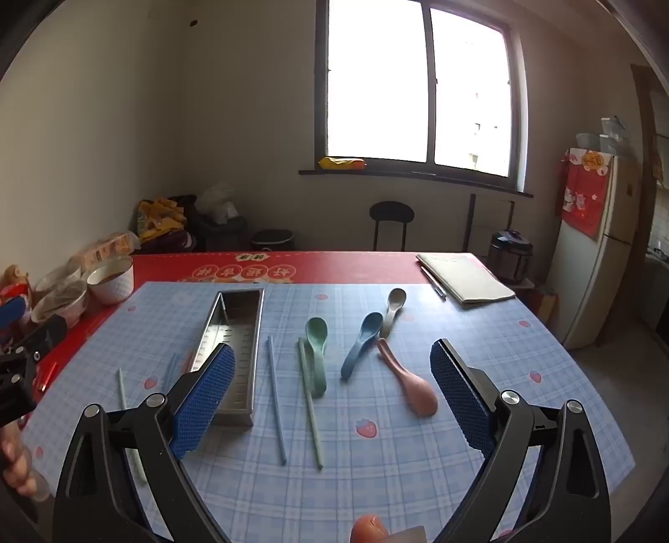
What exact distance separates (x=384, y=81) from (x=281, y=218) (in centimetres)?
106.9

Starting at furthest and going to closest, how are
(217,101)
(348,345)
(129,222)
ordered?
(217,101)
(129,222)
(348,345)

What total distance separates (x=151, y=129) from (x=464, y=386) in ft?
5.111

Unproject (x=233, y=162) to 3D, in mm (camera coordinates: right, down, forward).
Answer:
(-554, -659, 1300)

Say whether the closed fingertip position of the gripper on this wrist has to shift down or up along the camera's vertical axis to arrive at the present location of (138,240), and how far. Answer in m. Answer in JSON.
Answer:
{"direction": "up", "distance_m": 0.186}

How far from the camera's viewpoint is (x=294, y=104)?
3.879 ft

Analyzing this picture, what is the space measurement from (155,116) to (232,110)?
1.497 ft

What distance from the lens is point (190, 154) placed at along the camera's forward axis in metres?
1.264

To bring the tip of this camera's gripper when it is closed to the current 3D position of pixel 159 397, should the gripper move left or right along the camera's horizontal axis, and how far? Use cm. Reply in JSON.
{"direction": "left", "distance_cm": 5.8}

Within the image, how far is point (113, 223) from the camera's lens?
80.9 centimetres

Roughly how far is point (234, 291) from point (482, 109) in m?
1.862

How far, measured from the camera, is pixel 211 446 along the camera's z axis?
0.765 ft

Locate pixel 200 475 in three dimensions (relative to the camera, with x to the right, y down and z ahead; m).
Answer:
(-0.143, 0.219, 0.195)

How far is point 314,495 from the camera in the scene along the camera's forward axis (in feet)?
0.631

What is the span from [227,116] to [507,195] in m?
1.810

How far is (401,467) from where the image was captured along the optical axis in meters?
0.219

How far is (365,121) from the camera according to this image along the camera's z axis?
133.4cm

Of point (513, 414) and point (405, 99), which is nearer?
point (513, 414)

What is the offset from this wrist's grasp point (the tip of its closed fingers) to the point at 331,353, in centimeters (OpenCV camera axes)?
(0.2, 8.2, 26.3)

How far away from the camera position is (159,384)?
30.6 cm

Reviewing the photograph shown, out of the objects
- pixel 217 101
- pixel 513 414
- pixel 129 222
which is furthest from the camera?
pixel 217 101

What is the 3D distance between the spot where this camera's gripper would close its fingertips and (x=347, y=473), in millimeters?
193

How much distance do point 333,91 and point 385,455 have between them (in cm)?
165.3

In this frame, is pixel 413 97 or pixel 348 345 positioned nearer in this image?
pixel 348 345

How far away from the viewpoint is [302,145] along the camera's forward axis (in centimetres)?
128.0

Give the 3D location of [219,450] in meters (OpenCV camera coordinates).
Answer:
(-0.128, 0.201, 0.230)

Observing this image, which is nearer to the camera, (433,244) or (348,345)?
(348,345)
